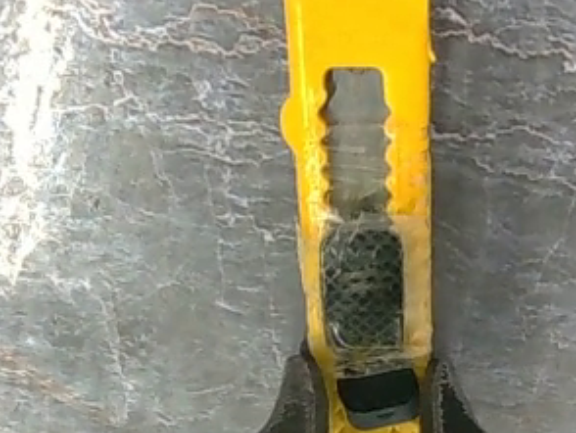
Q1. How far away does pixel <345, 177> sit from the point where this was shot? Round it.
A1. Pixel <345, 177> sits about 0.13 metres away.

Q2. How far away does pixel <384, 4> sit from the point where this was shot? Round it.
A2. Pixel <384, 4> sits about 0.12 metres away.

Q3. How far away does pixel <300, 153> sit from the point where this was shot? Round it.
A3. Pixel <300, 153> sits about 0.13 metres away.

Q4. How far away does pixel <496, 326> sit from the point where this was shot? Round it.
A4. Pixel <496, 326> sits about 0.15 metres away.

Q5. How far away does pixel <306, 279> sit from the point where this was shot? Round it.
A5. Pixel <306, 279> sits about 0.13 metres away.

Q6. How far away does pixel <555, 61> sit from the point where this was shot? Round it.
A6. Pixel <555, 61> sits about 0.13 metres away.

